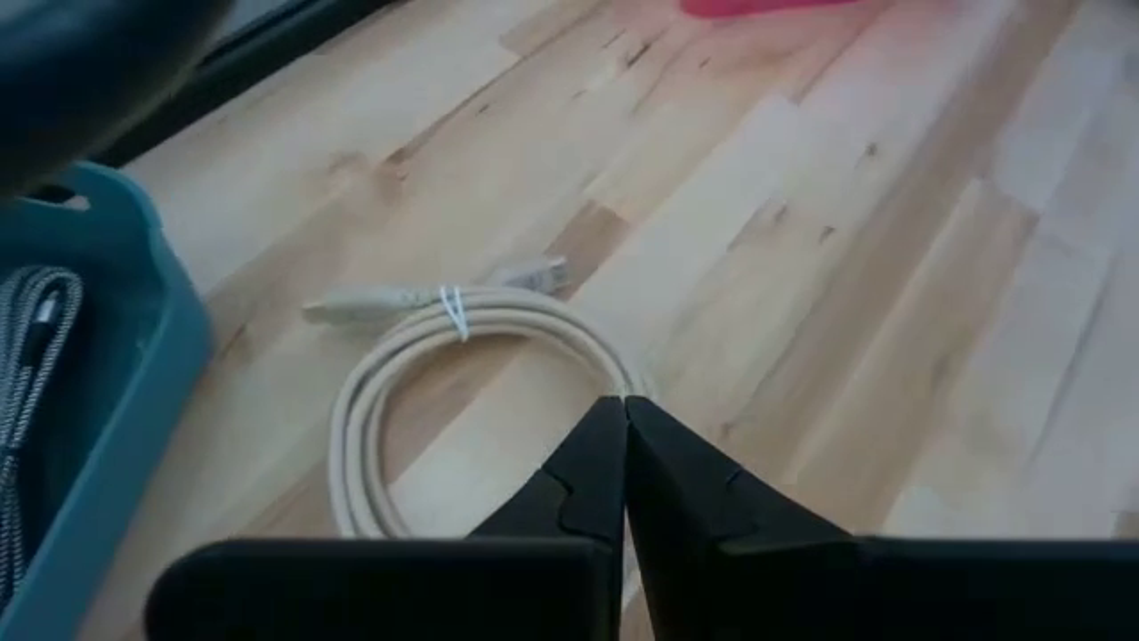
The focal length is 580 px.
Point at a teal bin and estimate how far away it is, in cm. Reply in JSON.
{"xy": [80, 241], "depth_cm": 24.1}
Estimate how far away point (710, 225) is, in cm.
31.7
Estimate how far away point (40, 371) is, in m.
0.22
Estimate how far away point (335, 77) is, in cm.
34.0
